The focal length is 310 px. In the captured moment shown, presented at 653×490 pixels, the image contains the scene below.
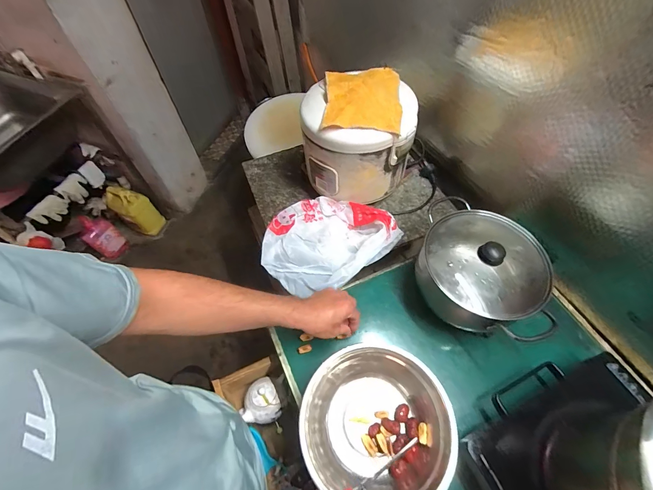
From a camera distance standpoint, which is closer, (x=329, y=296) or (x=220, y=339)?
(x=329, y=296)

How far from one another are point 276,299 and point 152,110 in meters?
1.373

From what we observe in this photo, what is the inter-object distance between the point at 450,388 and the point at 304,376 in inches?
10.60

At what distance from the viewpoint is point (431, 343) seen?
0.611m

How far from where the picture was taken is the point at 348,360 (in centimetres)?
52.4

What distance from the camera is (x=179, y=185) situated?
5.561 feet

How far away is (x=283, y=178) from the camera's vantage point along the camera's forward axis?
35.00 inches

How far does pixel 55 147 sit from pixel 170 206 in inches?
21.49

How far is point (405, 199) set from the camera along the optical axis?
82.6cm

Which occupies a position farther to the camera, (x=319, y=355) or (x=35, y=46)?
(x=35, y=46)

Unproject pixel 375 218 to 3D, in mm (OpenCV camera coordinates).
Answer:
(114, -61, 710)

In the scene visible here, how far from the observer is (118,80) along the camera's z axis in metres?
1.226

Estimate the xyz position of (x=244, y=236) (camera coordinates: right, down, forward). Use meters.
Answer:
(-0.501, -0.053, 1.866)

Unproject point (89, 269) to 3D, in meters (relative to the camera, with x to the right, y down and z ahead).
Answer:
(-0.241, 0.025, 0.311)

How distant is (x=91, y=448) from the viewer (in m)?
0.200

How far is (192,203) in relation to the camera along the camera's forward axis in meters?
1.853

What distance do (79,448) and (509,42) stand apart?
0.810 meters

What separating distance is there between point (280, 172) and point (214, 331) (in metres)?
0.568

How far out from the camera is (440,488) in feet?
1.378

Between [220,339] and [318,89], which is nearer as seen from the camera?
[318,89]

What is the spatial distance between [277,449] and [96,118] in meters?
1.470

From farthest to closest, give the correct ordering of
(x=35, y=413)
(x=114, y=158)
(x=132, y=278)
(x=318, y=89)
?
(x=114, y=158) > (x=318, y=89) > (x=132, y=278) > (x=35, y=413)

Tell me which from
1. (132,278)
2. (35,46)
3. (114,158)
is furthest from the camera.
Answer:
(114,158)
